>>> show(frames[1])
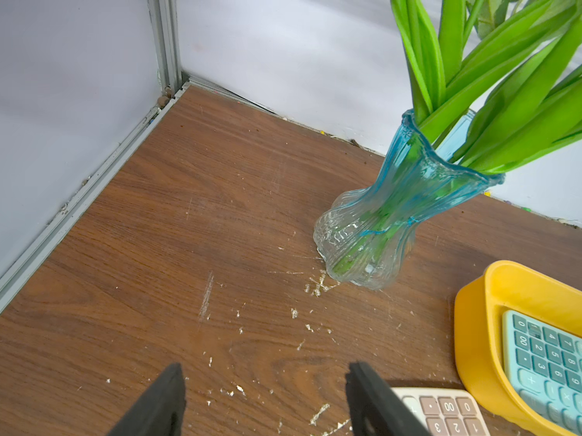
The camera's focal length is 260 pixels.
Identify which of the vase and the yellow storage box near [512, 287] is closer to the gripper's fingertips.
The vase

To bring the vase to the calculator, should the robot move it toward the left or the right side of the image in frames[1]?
Right

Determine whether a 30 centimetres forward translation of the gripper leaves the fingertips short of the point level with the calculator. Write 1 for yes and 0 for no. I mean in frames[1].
0

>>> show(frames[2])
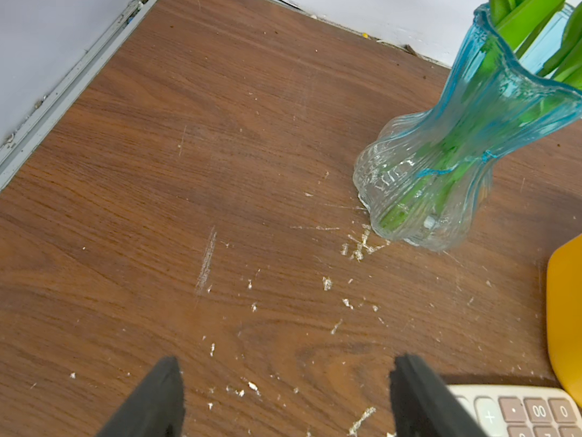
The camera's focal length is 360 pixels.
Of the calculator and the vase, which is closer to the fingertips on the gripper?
The vase

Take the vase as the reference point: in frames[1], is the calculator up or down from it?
Down

